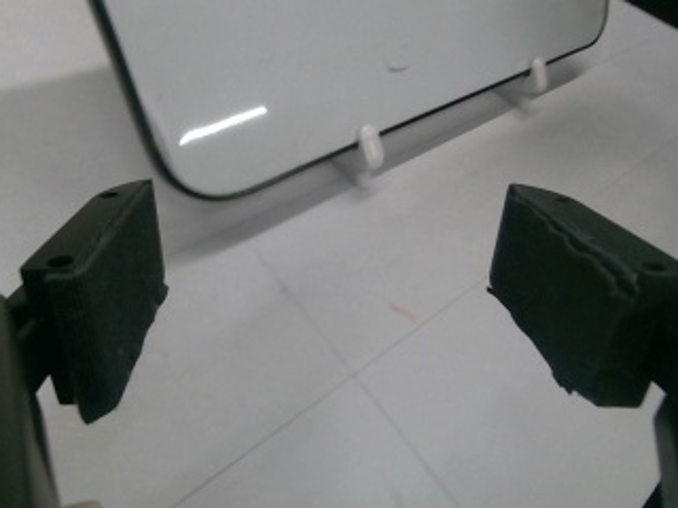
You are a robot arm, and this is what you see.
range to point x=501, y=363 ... 8.7 inches
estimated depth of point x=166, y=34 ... 6.9 inches
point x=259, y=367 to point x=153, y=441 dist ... 1.9 inches
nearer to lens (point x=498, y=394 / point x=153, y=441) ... point x=153, y=441
